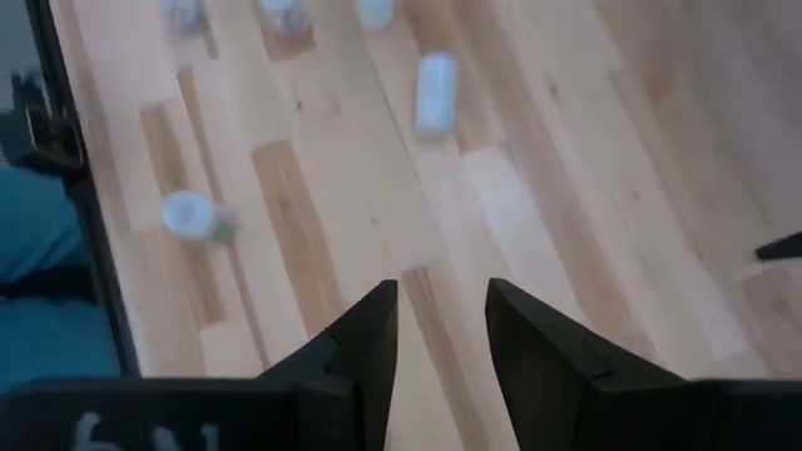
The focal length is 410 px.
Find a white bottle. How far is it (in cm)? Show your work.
Position in the image: (435, 107)
Edge pixels: (436, 53), (436, 133)
Apparent size = 133 - 53 = 80 px
Real size ≈ 7.3 cm
Depth = focal length × real size / apparent size = 410 × 7.3 / 80 = 37.4 cm
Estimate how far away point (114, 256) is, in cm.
35.4
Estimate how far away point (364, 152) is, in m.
0.366
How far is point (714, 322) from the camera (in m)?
0.333
